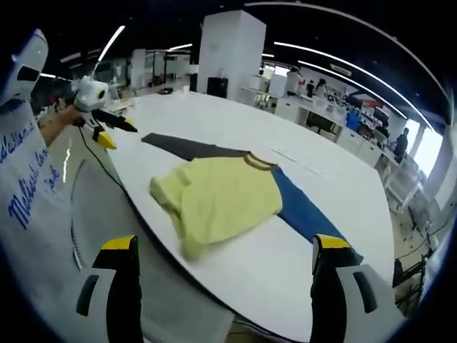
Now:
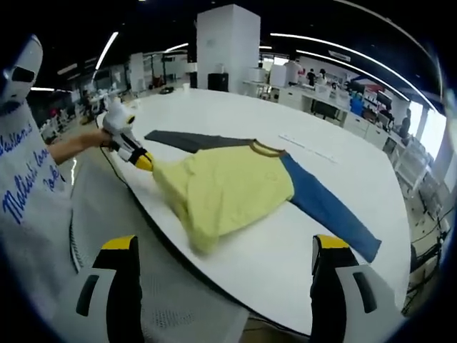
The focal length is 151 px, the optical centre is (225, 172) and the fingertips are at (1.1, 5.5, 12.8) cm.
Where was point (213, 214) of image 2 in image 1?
[205, 222]
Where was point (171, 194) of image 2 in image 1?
[165, 199]
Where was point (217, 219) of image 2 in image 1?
[209, 227]
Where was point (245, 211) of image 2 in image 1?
[235, 222]
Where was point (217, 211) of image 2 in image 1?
[209, 219]
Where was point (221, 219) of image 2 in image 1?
[212, 227]
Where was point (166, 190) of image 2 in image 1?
[161, 196]
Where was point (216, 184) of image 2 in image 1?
[209, 192]
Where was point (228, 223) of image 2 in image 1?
[219, 232]
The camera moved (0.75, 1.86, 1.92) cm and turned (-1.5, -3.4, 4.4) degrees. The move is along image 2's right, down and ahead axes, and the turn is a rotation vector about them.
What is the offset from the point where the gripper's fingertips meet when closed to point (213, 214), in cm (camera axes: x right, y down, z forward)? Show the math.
Same point in image 1: (205, 222)
Lens distortion: small
Without the rotation = (205, 222) rotated by (1.5, 3.4, -4.4) degrees = (218, 218)
Disparity in x = 218 - 213 = 5 px, too small to triangulate
Estimated depth ~ 28.5 cm
Right of the camera ~ -2.4 cm
Down from the camera ~ 8.1 cm
Offset = (right, down, depth) - fingertips = (-2.4, 8.1, 28.5) - (1.1, 5.5, 12.8) = (-3.5, 2.6, 15.7) cm
Between the fingers? no
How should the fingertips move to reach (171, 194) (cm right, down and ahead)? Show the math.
Same point in image 1: (165, 199)
Lens distortion: small
Without the rotation = (165, 199) rotated by (1.5, 3.4, -4.4) degrees = (177, 198)
Disparity in x = 177 - 171 = 6 px, too small to triangulate
Estimated depth ~ 33.6 cm
Right of the camera ~ -12.8 cm
Down from the camera ~ 5.1 cm
Offset = (right, down, depth) - fingertips = (-12.8, 5.1, 33.6) - (1.1, 5.5, 12.8) = (-13.9, -0.4, 20.8) cm
Between the fingers? no
